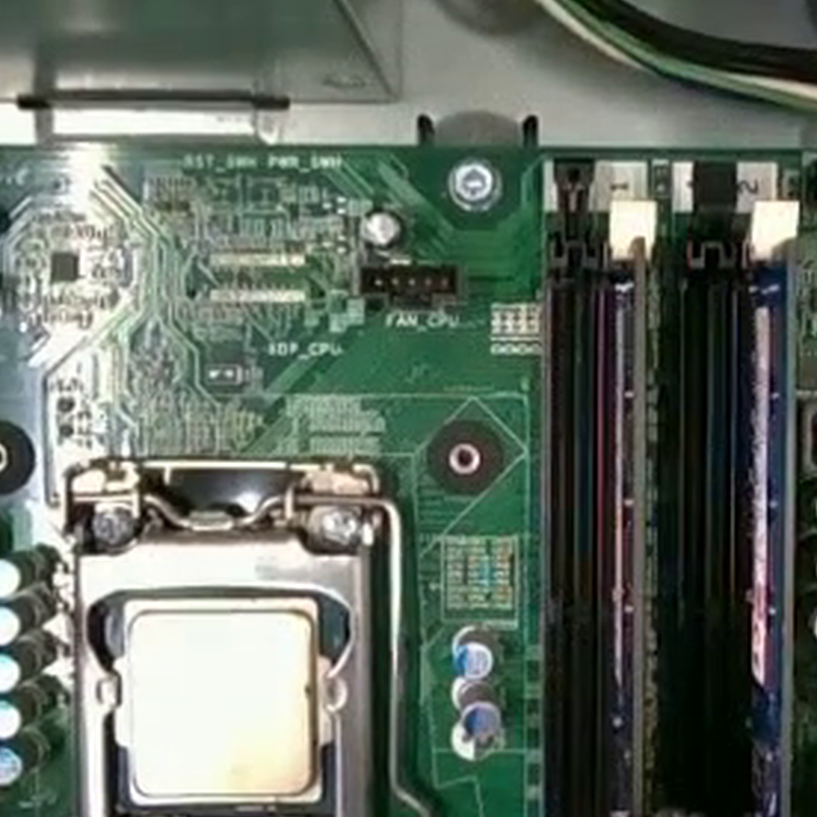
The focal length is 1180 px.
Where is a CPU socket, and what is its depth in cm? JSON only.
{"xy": [229, 629], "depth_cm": 18.3}
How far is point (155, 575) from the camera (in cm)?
18.3
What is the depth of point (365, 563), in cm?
18.5
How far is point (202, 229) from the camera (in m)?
0.186
